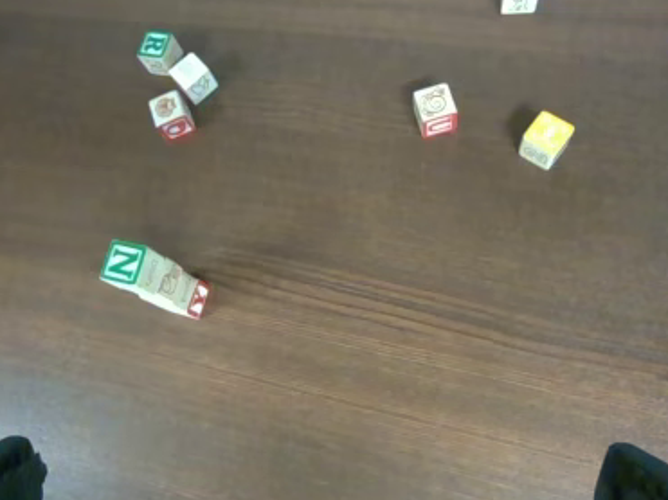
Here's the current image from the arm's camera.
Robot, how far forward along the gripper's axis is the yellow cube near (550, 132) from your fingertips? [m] 0.401
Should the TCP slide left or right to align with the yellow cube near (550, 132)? right
